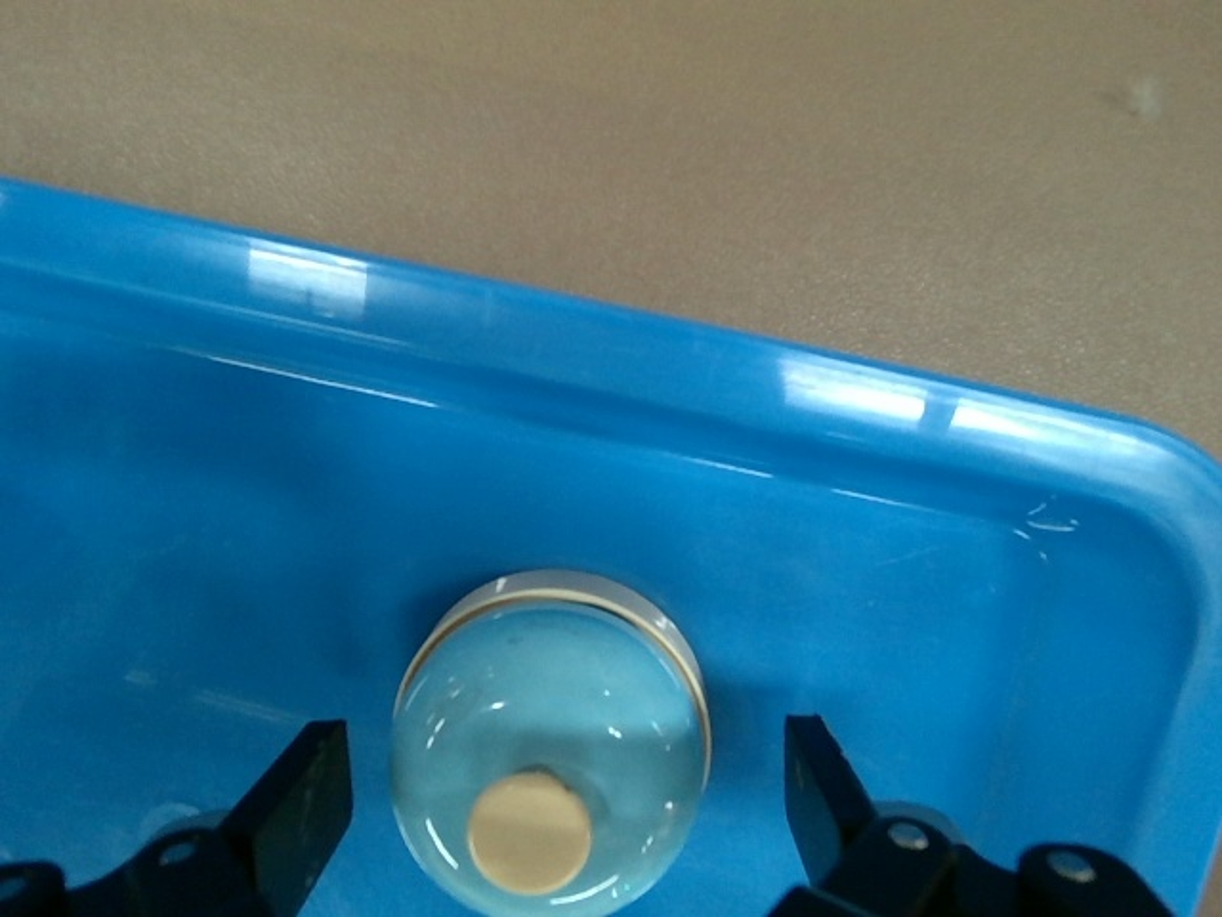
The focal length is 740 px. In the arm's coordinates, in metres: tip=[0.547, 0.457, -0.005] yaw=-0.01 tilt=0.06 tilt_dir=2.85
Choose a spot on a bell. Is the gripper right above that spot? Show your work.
Bell: at (550, 740)
Where the gripper would land: (566, 730)
Error right in the picture ≈ 0.002 m
Error up in the picture ≈ 0.017 m
Picture right, in the arm's axes = (cos(yaw), sin(yaw)) = (cos(-0.01), sin(-0.01)) = (1.000, -0.010)
Picture up, in the arm's axes = (-sin(yaw), cos(yaw)) = (0.010, 1.000)
Move = error right · picture right + error up · picture up = 0.002 · (1.000, -0.010) + 0.017 · (0.010, 1.000) = (0.002, 0.017) m
Target = tip + move = (0.547, 0.457) + (0.002, 0.017) = (0.549, 0.474) m
Distance to move = √(0.002² + 0.017²) = 0.017 m
Lined up (within 0.02 m)? 0.017 < 0.02, so yes
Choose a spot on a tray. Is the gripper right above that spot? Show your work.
Tray: at (573, 383)
Where the gripper would land: (566, 730)
Error right in the picture ≈ 0.006 m
Error up in the picture ≈ 0.076 m
Picture right, in the arm's axes = (cos(yaw), sin(yaw)) = (cos(-0.01), sin(-0.01)) = (1.000, -0.010)
Picture up, in the arm's axes = (-sin(yaw), cos(yaw)) = (0.010, 1.000)
Move = error right · picture right + error up · picture up = 0.006 · (1.000, -0.010) + 0.076 · (0.010, 1.000) = (0.007, 0.076) m
Target = tip + move = (0.547, 0.457) + (0.007, 0.076) = (0.554, 0.533) m
Distance to move = √(0.007² + 0.076²) = 0.076 m
Lined up (within 0.02 m)? 0.076 ≥ 0.02, so no
